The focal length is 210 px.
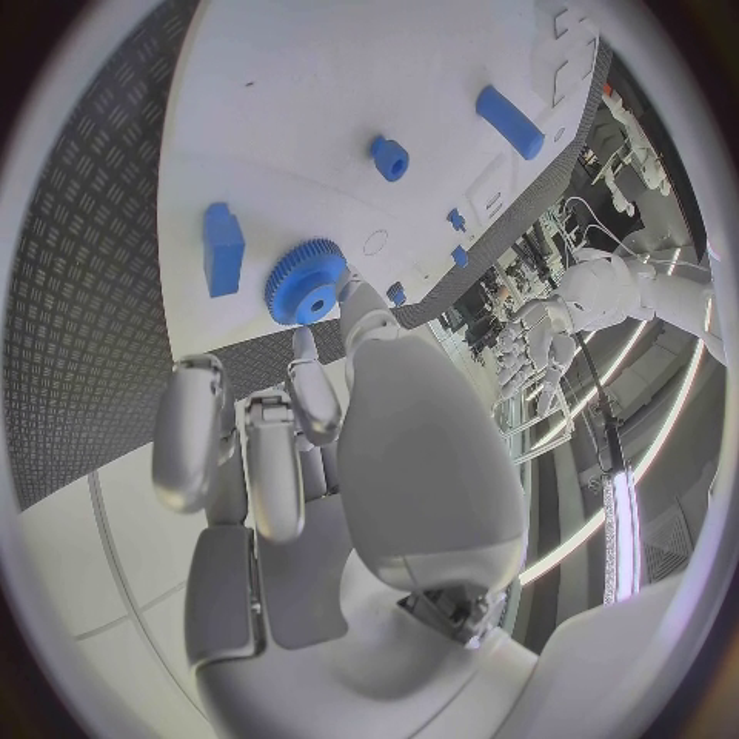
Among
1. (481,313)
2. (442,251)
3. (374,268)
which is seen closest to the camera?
(374,268)

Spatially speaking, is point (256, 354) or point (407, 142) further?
point (256, 354)

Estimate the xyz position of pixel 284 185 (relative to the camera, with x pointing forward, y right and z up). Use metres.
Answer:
(0.076, -0.035, 0.066)

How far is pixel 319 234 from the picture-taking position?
0.379ft

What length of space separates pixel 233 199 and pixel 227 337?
9.6 centimetres

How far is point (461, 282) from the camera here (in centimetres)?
49.7

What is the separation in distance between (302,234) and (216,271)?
0.196 ft

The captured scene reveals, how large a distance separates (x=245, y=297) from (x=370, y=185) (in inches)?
3.74

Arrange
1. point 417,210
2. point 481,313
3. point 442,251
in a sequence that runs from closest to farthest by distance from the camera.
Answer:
1. point 417,210
2. point 442,251
3. point 481,313

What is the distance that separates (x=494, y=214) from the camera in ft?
0.790

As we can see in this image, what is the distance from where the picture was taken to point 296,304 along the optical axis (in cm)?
12.2

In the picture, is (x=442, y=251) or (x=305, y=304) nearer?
(x=305, y=304)

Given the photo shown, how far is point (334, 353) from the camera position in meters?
0.352

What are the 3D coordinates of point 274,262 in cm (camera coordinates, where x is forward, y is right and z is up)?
(11.0, -5.1, 5.0)

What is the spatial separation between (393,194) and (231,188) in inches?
3.96

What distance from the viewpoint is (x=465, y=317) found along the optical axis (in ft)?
5.747

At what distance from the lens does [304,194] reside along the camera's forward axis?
0.086m

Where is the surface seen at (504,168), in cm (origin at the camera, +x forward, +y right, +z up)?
(14.9, 15.0, 17.0)

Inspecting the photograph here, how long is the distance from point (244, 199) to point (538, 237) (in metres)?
0.928

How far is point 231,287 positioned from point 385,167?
7.5 cm

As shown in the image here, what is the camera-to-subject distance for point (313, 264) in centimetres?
11.6

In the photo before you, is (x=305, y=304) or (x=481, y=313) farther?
(x=481, y=313)

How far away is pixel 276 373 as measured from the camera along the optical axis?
261 millimetres
